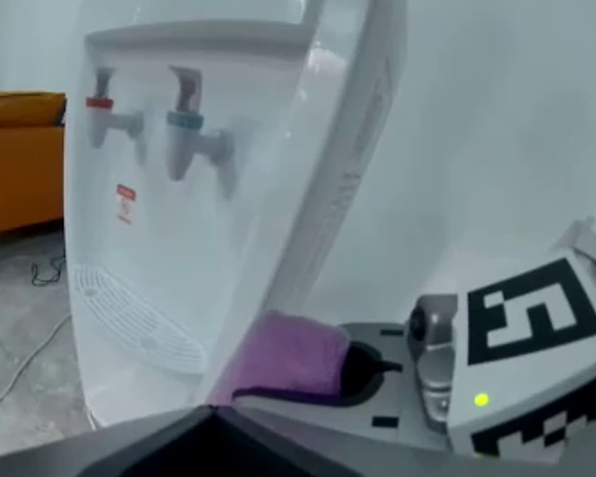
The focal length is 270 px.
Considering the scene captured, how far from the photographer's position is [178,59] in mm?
204

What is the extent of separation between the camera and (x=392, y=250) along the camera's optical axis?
0.680m

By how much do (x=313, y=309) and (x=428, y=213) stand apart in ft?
1.297

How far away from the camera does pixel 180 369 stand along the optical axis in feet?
0.746

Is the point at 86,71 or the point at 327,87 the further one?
the point at 86,71

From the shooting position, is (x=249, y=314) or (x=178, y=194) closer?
(x=249, y=314)

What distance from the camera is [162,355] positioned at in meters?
0.232

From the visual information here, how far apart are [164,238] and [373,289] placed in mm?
586

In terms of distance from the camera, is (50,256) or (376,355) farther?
(50,256)

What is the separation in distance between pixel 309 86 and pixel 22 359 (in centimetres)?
91.4

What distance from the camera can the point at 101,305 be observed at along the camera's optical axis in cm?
25.2

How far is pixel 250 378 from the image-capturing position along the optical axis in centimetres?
14.8

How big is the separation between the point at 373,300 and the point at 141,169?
25.31 inches

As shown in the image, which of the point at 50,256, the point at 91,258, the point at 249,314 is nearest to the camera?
the point at 249,314

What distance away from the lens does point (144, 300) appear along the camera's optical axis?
28.8cm

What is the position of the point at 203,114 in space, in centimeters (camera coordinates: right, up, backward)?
(-7.5, 10.8, -21.0)

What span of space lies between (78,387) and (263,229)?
725 mm

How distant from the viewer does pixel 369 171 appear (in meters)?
0.659

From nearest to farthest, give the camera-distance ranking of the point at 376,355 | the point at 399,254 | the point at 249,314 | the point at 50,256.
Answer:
the point at 376,355
the point at 249,314
the point at 399,254
the point at 50,256

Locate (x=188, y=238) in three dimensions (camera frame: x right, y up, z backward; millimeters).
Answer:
(-104, 2, -243)

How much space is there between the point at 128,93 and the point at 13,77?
6.876 feet

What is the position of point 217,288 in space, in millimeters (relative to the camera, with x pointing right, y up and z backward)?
(-76, -47, -243)

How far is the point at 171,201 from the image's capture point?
9.50 inches
